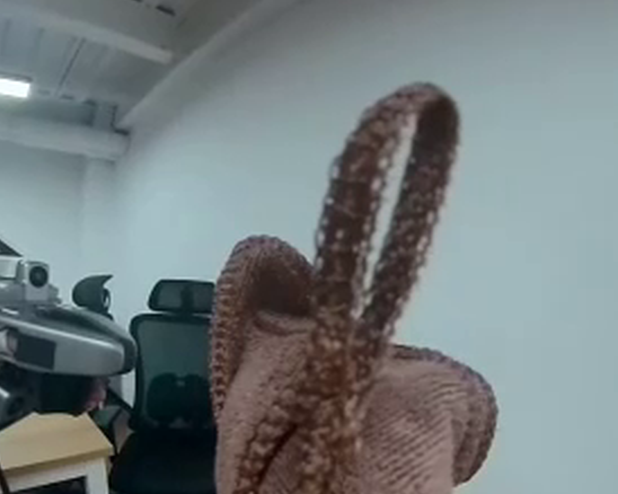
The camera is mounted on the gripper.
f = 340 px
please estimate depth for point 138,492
about 774 millimetres
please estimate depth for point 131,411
about 1139 millimetres
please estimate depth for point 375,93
about 1161 millimetres
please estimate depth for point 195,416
about 1205 millimetres
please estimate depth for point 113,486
about 771 millimetres
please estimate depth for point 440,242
about 916 millimetres
